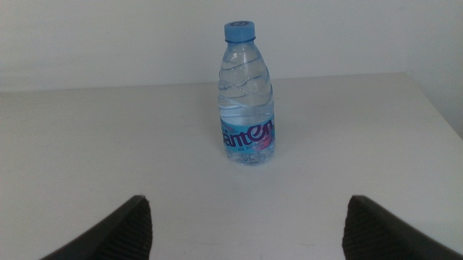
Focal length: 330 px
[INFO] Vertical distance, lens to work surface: 25.0 cm.
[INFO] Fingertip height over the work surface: 16.1 cm.
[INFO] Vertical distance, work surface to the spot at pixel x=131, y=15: 13.9 cm.
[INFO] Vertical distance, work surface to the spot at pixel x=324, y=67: 1.9 cm.
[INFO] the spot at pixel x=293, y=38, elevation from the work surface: 7.8 cm.
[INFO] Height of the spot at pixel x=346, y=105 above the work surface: 0.0 cm.
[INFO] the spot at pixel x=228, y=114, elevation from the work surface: 7.6 cm.
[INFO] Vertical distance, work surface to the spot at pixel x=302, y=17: 11.4 cm.
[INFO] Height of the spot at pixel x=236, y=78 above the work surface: 11.9 cm.
